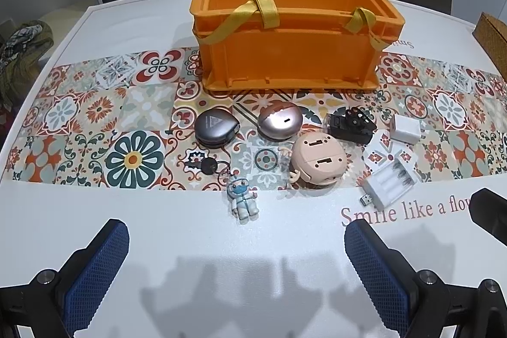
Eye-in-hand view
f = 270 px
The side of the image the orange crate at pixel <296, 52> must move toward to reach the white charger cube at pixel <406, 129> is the right.
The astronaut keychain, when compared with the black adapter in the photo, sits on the left.
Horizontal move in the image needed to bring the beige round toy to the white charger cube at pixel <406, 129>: right.
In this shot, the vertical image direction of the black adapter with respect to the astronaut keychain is up.
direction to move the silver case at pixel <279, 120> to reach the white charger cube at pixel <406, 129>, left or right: right
